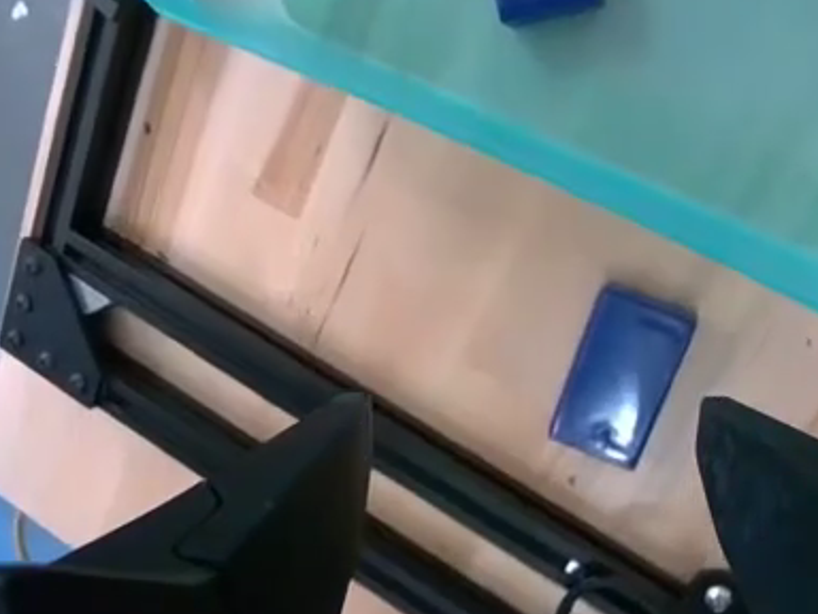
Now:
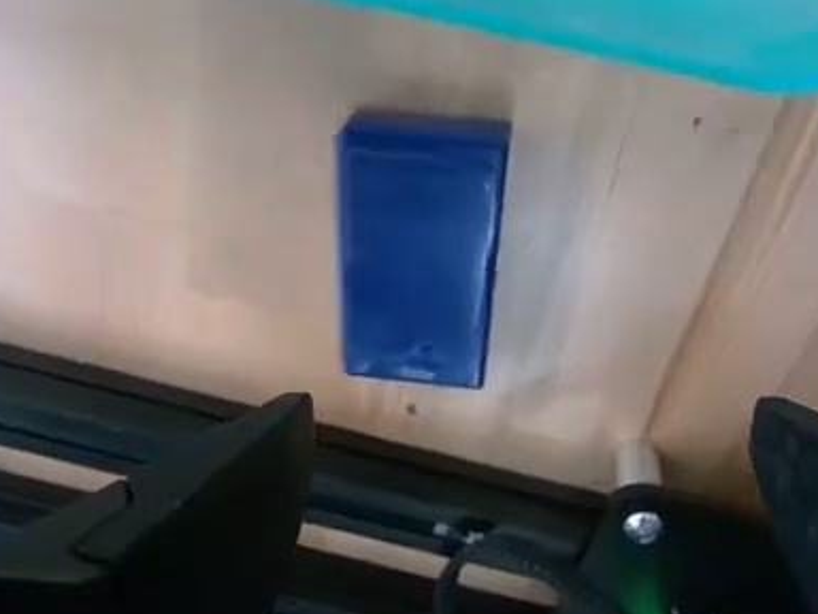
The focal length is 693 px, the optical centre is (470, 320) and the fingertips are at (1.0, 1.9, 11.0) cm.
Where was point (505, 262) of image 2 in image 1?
[668, 395]
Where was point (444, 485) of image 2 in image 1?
[579, 537]
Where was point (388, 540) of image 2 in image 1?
[528, 564]
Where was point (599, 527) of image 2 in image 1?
[680, 600]
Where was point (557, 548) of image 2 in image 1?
[643, 609]
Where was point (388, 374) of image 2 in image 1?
[576, 443]
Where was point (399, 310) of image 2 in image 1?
[599, 402]
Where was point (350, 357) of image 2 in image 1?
[555, 424]
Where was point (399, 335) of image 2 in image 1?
[593, 419]
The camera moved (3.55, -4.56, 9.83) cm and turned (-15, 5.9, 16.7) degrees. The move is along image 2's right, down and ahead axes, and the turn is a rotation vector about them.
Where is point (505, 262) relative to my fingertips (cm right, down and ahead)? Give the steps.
In image 1: (668, 395)
Lens distortion: small
With the camera's turn undone = (668, 395) rotated by (15, -5.9, -16.7) degrees = (583, 166)
Disparity in y = 166 - 262 = -96 px
Pixels from centre = 166 - 320 = -154 px
Depth = (focal length × move down - pixels from centre × move ahead) / disparity = (693 × (-4.56) - (-154) × 9.83) / (-96) = (-3160.08 - (-1513.82)) / (-96) = -1646.26 / (-96) = 17.1 cm
Right of the camera = (x - centre x) × depth / focal length = (505 - 470) × 17.1 / 693 = 0.9 cm
Down from the camera = (y - centre y) × depth / focal length = (262 - 320) × 17.1 / 693 = -1.4 cm
From the fingertips = (right, down, depth) - fingertips = (0.9, -1.4, 17.1) - (1.0, 1.9, 11.0) = (-0.1, -3.3, 6.1) cm
Is that point where the fingertips would close? no
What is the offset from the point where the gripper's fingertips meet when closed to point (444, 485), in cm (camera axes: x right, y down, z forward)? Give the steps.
In image 1: (579, 537)
Lens distortion: small
With the camera's turn undone = (579, 537) rotated by (15, -5.9, -16.7) degrees = (533, 322)
Disparity in y = 322 - 485 = -163 px
Pixels from centre = 322 - 320 = 2 px
Depth = (focal length × move down - pixels from centre × move ahead) / disparity = (693 × (-4.56) - 2 × 9.83) / (-163) = (-3160.08 - 19.66) / (-163) = -3179.74 / (-163) = 19.5 cm
Right of the camera = (x - centre x) × depth / focal length = (444 - 470) × 19.5 / 693 = -0.7 cm
Down from the camera = (y - centre y) × depth / focal length = (485 - 320) × 19.5 / 693 = 4.6 cm
From the fingertips = (right, down, depth) - fingertips = (-0.7, 4.6, 19.5) - (1.0, 1.9, 11.0) = (-1.7, 2.7, 8.5) cm
Is that point where the fingertips would close? no
